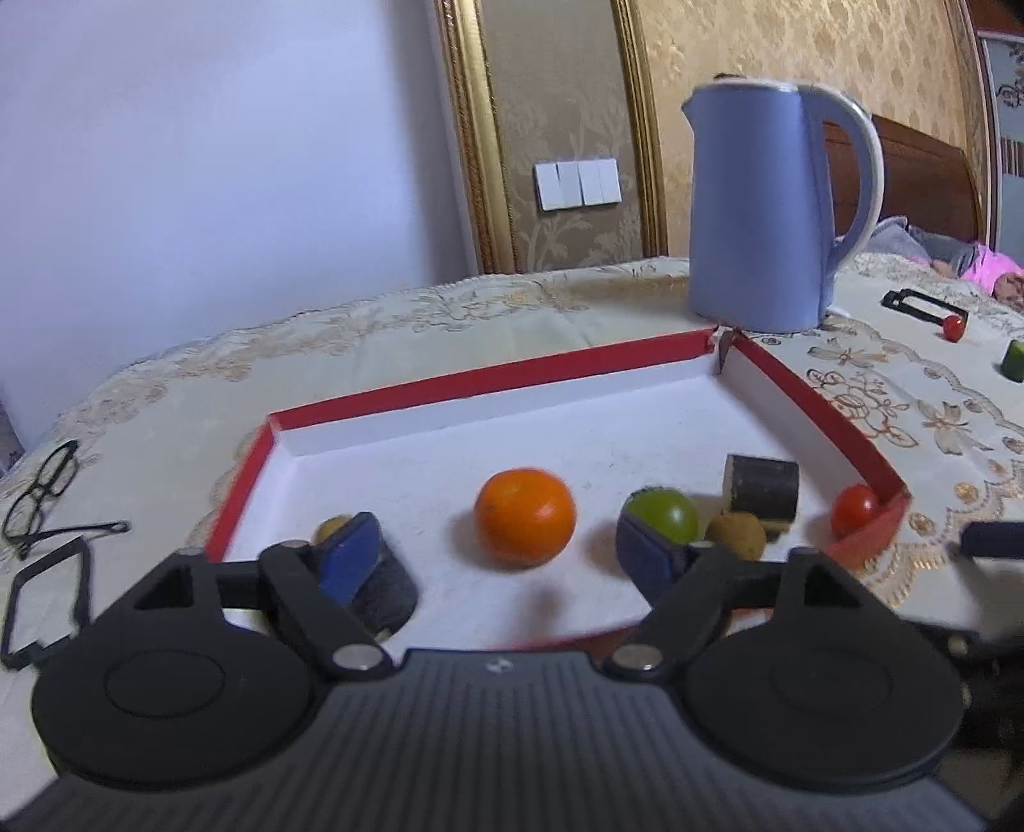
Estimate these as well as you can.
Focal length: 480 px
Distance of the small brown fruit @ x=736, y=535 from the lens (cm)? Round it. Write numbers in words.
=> Seventeen centimetres
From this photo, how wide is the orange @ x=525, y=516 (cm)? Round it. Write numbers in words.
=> Four centimetres
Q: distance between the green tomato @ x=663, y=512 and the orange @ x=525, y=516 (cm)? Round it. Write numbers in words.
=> Five centimetres
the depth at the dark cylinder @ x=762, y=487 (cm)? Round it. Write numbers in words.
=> Eighteen centimetres
